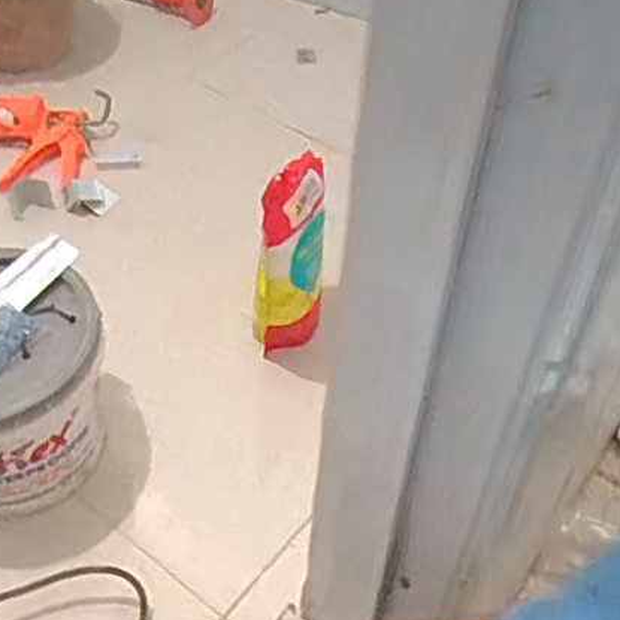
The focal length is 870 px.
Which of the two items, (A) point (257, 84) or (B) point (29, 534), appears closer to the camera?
(B) point (29, 534)

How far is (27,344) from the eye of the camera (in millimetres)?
746

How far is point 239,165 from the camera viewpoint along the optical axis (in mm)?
1239

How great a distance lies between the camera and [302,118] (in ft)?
4.111

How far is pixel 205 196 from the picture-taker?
121.9 centimetres

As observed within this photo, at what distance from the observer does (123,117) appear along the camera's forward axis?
120.6cm

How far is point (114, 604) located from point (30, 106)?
70.0 cm

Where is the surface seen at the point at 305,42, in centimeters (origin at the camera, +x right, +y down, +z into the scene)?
(-0.7, -42.2, 135.3)

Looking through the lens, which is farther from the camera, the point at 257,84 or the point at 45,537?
the point at 257,84

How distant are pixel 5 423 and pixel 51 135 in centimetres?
56.8

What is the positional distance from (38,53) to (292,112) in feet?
1.244

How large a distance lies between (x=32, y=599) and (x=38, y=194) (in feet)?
1.760

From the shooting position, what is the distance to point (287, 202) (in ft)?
2.736

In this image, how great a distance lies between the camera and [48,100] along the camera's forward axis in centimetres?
118.6

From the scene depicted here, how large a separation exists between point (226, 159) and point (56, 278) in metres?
0.507

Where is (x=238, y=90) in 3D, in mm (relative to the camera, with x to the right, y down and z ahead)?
(-107, -329, 1285)

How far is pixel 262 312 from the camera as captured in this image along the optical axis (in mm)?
926

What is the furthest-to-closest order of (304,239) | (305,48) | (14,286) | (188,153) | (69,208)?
1. (305,48)
2. (188,153)
3. (69,208)
4. (304,239)
5. (14,286)

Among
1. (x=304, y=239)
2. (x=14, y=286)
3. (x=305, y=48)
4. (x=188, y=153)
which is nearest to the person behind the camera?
(x=14, y=286)

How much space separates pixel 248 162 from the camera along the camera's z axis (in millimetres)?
1240

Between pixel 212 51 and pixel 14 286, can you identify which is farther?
pixel 212 51

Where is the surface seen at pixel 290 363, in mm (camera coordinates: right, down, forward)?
(-22, 58, 959)
